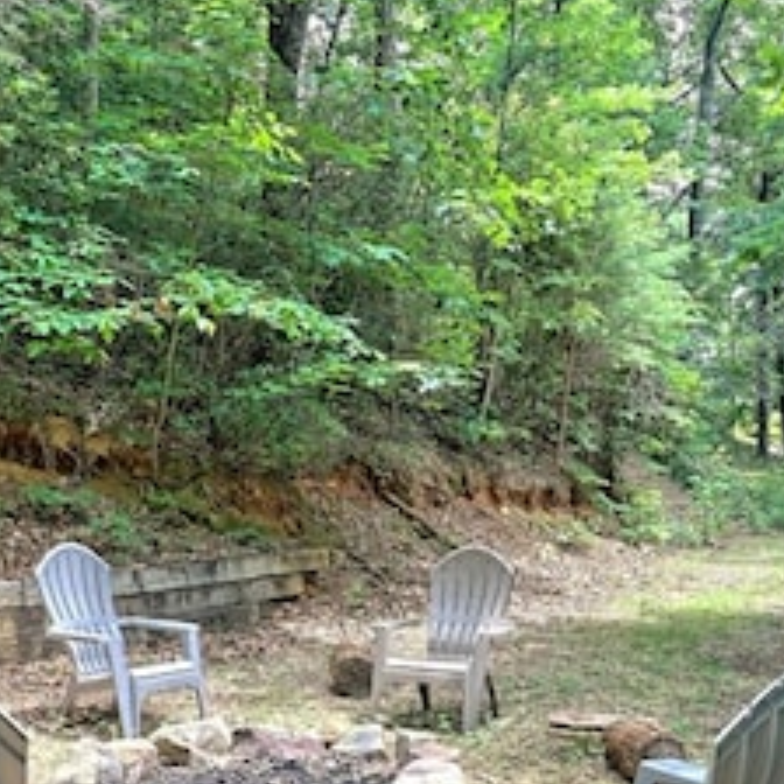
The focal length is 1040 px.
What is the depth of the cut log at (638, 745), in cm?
418.9
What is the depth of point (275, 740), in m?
4.352
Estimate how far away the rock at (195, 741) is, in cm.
418.0
